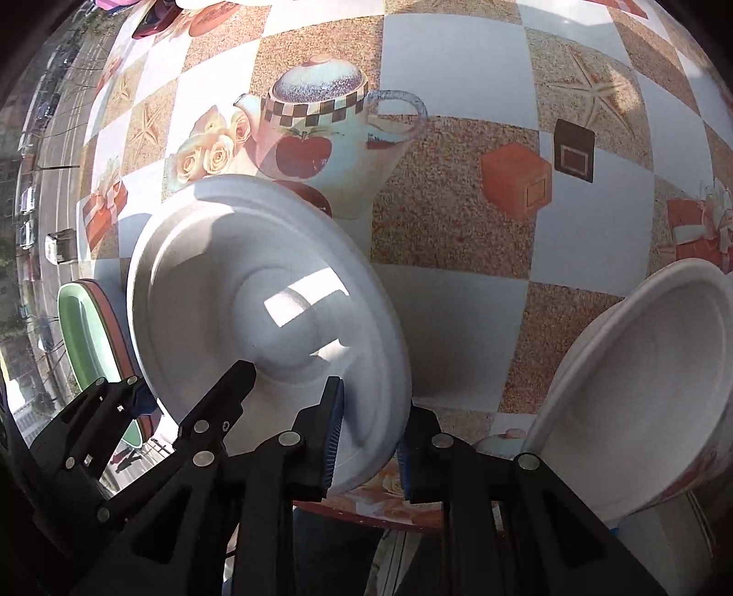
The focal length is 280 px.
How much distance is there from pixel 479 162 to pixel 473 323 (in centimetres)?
6.6

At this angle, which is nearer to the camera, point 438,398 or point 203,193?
point 203,193

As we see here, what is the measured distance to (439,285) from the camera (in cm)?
11.1

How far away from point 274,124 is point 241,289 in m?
0.081

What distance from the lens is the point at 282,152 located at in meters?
0.108

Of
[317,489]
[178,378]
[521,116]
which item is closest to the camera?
[317,489]

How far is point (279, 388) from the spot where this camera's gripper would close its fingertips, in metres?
0.046

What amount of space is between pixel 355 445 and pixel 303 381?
0.151 feet

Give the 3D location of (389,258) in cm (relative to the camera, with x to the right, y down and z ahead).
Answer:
(0.9, -2.0, 11.2)

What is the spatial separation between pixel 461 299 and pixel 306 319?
0.220ft

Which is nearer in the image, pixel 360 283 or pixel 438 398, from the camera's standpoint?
pixel 360 283

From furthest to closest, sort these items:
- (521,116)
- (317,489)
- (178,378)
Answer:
(178,378)
(521,116)
(317,489)

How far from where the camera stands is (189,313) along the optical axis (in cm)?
12.3

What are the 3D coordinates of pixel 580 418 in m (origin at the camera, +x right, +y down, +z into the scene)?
(0.110, 0.057, 0.105)

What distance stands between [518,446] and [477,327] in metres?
0.077

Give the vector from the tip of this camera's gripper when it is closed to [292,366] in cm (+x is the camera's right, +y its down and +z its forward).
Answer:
(-3.8, -0.9, 0.2)

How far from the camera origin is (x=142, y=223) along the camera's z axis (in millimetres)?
138

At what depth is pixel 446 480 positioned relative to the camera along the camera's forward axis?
6.1 centimetres

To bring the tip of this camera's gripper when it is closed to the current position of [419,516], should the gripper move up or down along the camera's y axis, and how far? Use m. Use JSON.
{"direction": "down", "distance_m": 0.108}

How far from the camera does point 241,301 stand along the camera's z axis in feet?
0.418

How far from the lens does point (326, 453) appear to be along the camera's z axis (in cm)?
7.3

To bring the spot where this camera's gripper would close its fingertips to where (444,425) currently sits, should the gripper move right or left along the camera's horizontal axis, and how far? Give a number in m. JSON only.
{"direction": "right", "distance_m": 0.037}

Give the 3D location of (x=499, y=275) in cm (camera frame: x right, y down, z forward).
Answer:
(5.3, -1.3, 10.4)

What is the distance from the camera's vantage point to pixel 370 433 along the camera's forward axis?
9.0cm

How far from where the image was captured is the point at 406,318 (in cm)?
11.8

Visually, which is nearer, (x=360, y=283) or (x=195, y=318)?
(x=360, y=283)

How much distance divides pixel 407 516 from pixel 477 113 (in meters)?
0.236
